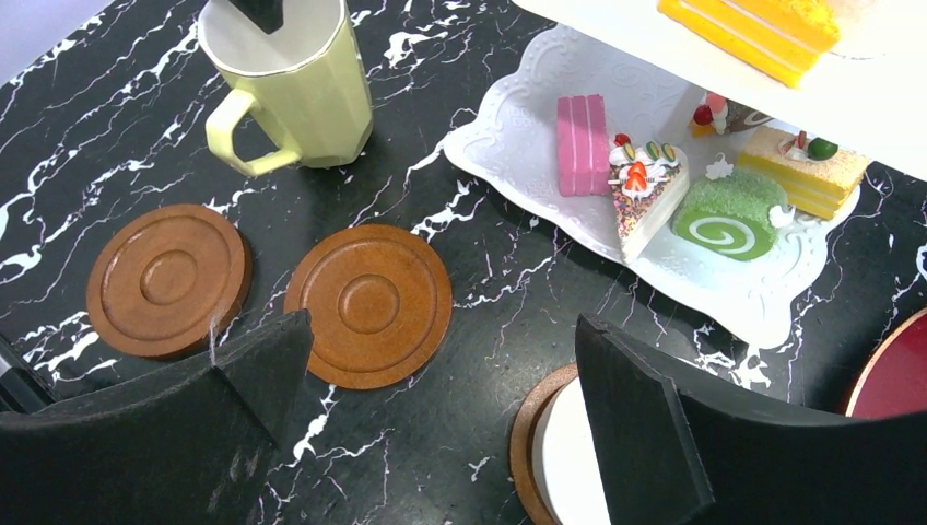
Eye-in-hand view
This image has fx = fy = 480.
**After a 90-degree counterclockwise rotation of the image, is the green swirl pastry positioned above or below the mug?**
Above

**If the robot shifts sideways to the camera's left, does it go away from or toward the mug?**
Toward

**Looking at a transparency of this image from the side where it reads correctly, is the green swirl pastry to the left or right?**
Right

